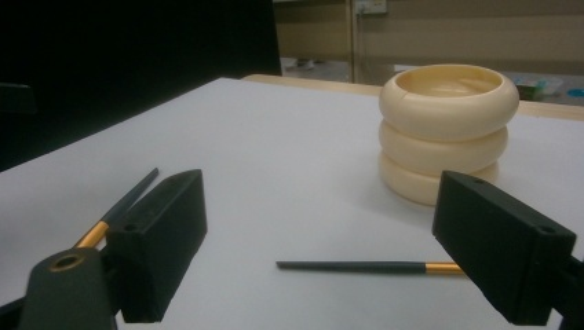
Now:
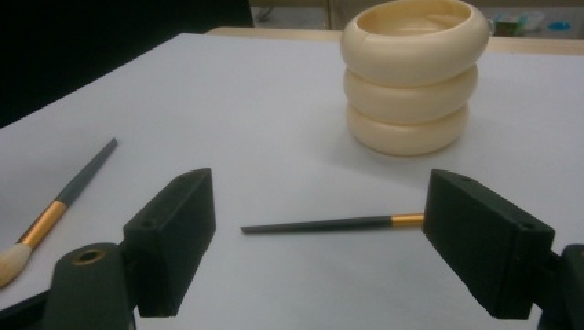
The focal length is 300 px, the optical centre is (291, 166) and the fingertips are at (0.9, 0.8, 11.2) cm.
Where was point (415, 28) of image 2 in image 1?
[448, 89]
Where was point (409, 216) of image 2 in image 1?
[444, 264]
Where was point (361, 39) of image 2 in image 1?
[401, 96]
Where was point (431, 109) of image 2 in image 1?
[464, 164]
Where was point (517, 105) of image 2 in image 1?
[545, 165]
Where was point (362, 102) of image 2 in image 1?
[397, 152]
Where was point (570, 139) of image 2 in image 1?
out of view
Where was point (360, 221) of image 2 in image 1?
[393, 265]
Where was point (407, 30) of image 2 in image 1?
[440, 91]
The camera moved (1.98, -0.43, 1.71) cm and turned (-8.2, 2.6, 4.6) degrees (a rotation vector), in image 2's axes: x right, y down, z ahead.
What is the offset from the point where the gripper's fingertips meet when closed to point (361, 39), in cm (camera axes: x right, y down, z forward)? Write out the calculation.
Match in image 1: (401, 96)
Lens distortion: small
With the camera's turn undone = (401, 96) rotated by (8.2, -2.6, -4.6) degrees = (383, 42)
Parallax in x = 383 - 361 = 22 px
Pixels from centre = 383 - 291 = 92 px
Depth = (focal length · move right - pixels from centre · move ahead) / parallax = (300 · 1.98 - 92 · 1.71) / 22 = (594 - 157.32) / 22 = 436.68 / 22 = 19.8 cm
Right of the camera = (x - centre x) · depth / focal length = (361 - 291) · 19.8 / 300 = 4.6 cm
Down from the camera = (y - centre y) · depth / focal length = (39 - 166) · 19.8 / 300 = -8.4 cm
Offset = (right, down, depth) - fingertips = (4.6, -8.4, 19.8) - (0.9, 0.8, 11.2) = (3.7, -9.2, 8.6) cm
Between the fingers? no
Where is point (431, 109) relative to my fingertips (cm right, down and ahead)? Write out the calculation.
Match in image 1: (464, 164)
Lens distortion: small
With the camera's turn undone = (464, 164) rotated by (8.2, -2.6, -4.6) degrees = (446, 108)
Parallax in x = 446 - 431 = 15 px
Pixels from centre = 446 - 291 = 155 px
Depth = (focal length · move right - pixels from centre · move ahead) / parallax = (300 · 1.98 - 155 · 1.71) / 15 = (594 - 265.05) / 15 = 328.95 / 15 = 21.9 cm
Right of the camera ≈ 10.4 cm
Down from the camera ≈ -4.2 cm
Offset = (right, down, depth) - fingertips = (10.4, -4.2, 21.9) - (0.9, 0.8, 11.2) = (9.5, -5.0, 10.7) cm
Between the fingers? no
